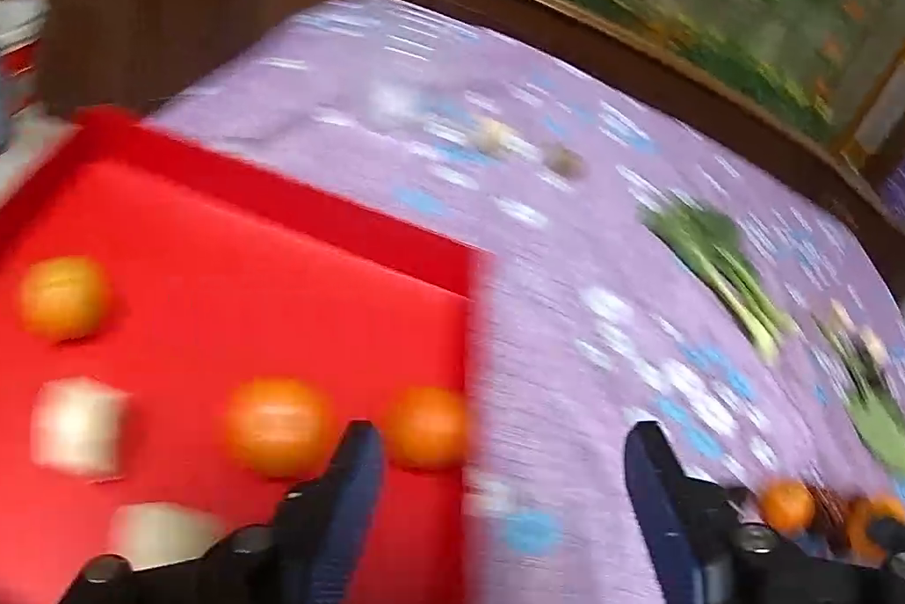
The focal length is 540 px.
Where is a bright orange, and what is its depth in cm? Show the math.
Location: (426, 430)
Edge pixels: (427, 387), (427, 469)
Size in pixels = 469 - 387 = 82 px
True size ≈ 3.2 cm
Distance = focal length · true size / size in pixels = 540 · 3.2 / 82 = 21.1 cm
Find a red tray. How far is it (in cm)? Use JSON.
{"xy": [241, 272], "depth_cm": 23.7}
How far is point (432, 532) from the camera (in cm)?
19.8
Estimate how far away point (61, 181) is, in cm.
20.0
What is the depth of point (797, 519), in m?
0.26
